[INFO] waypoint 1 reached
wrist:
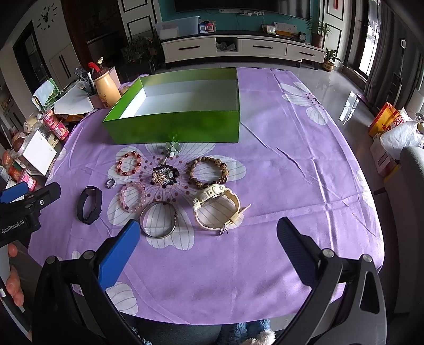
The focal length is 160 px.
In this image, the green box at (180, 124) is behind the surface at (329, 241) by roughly 9.0 centimeters.
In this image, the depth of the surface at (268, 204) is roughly 23.2 centimeters.
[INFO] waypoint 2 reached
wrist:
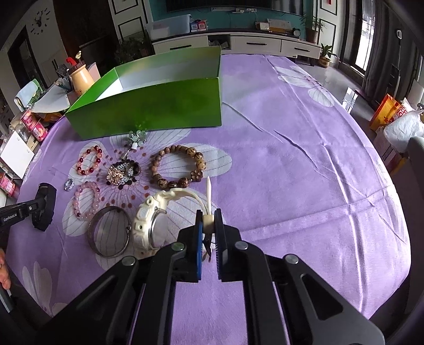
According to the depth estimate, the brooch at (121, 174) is 19.0 centimeters from the camera.
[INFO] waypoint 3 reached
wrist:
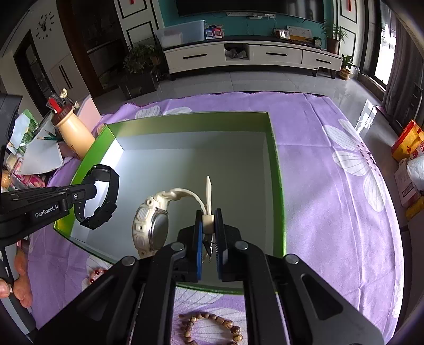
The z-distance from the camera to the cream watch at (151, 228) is 10.6 centimeters.
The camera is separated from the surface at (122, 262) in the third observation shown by 6.0 centimeters.
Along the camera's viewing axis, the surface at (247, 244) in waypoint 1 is 20.4 centimeters out.
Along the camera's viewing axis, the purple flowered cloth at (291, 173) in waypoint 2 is 17.0 centimeters out.
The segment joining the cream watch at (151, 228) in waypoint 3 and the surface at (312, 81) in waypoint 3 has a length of 195.9 centimeters.
